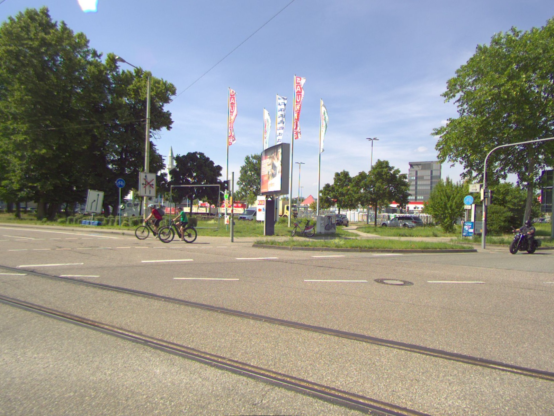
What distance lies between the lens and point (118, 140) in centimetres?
3730

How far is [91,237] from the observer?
1606 centimetres

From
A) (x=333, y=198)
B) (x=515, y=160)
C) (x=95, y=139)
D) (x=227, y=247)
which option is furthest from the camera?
(x=333, y=198)

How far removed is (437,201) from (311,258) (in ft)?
77.5

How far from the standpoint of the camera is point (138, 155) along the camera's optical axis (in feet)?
135

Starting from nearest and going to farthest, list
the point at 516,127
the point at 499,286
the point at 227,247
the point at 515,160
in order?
the point at 499,286 < the point at 227,247 < the point at 516,127 < the point at 515,160

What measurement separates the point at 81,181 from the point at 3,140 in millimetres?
8102

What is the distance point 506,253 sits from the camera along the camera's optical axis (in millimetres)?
14950

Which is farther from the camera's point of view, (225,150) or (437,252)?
(225,150)

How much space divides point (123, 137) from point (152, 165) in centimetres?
576

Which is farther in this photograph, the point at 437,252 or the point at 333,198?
the point at 333,198

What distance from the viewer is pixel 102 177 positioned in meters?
39.1

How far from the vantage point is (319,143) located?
32369 millimetres

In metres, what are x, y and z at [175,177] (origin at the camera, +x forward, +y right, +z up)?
(44.50, -13.46, 3.81)

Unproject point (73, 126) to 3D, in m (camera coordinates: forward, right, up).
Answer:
(34.77, -21.11, 8.10)

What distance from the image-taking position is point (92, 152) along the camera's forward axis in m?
39.6

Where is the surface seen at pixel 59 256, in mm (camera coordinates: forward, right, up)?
(9987, -6507, -1386)

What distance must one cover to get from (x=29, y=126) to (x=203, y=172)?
18.2 metres

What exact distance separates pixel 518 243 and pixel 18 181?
41677mm

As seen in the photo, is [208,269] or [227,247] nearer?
[208,269]

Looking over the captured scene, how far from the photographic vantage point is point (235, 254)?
1178cm

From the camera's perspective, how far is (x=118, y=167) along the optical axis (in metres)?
39.6

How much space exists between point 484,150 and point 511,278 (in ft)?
50.9
